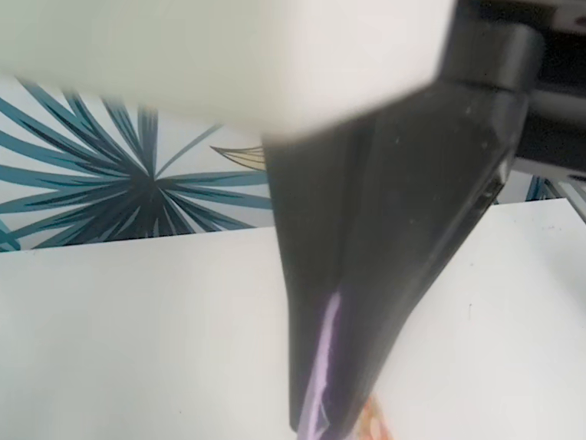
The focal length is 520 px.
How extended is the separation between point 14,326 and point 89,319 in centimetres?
8.0

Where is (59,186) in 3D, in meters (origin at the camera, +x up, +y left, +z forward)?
(0.033, 0.284, 0.633)

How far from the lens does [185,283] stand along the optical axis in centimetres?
52.9

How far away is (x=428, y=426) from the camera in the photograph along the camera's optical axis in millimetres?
349

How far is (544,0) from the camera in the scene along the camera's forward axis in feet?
0.313

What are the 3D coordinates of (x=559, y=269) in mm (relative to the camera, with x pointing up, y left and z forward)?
(-45, -244, 477)

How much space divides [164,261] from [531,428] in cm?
39.1

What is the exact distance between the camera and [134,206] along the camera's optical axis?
64.4cm

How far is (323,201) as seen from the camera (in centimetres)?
10.7

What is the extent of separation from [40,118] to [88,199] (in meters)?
0.099

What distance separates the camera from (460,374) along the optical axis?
386mm

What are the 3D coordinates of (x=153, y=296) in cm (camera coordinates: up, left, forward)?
(-7.5, 14.3, 51.9)

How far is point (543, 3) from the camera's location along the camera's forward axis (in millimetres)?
96

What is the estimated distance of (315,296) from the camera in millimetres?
111

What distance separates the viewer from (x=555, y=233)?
526 millimetres
